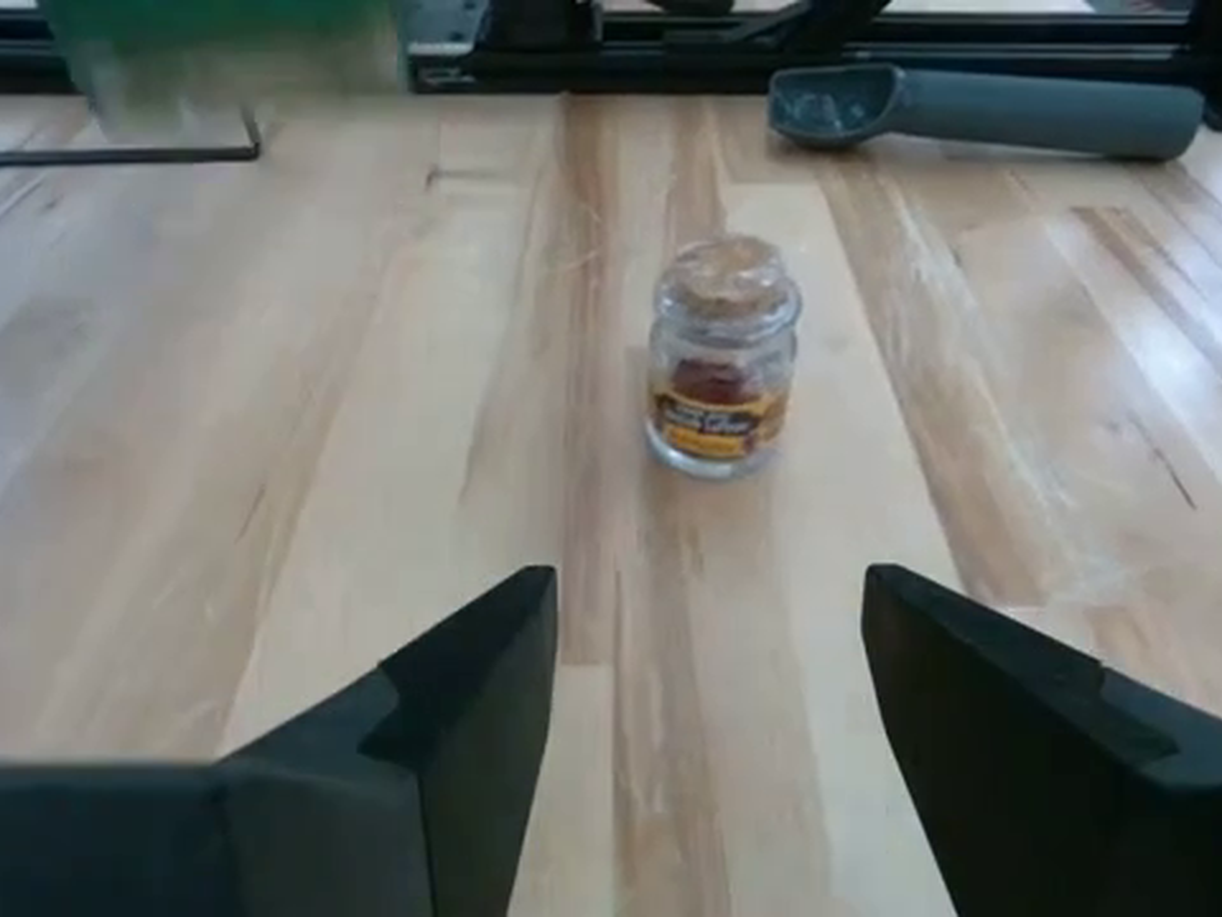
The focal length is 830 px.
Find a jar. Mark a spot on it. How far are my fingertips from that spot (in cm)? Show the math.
Where the fingertips would meet: pixel (723, 610), depth ≈ 11.0 cm
Jar: pixel (729, 294), depth ≈ 20.9 cm
Ahead = object depth − fingertip depth = 20.9 − 11.0 = 9.9 cm
Right of the fingertips ≈ 1.1 cm
Down from the fingertips ≈ -6.2 cm
Straight-line distance = √(ahead² + right² + down²) = √(9.9² + 1.1² + (-6.2)²) = 11.7 cm
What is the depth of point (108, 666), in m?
0.20
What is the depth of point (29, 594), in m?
0.21
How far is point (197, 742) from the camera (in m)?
0.18
